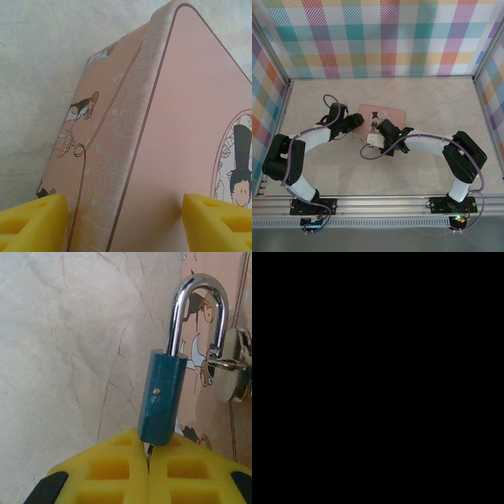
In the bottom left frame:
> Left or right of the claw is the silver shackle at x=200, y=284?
Confirmed: right.
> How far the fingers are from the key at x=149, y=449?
roughly 1.7 cm
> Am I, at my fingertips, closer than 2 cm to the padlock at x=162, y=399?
No.
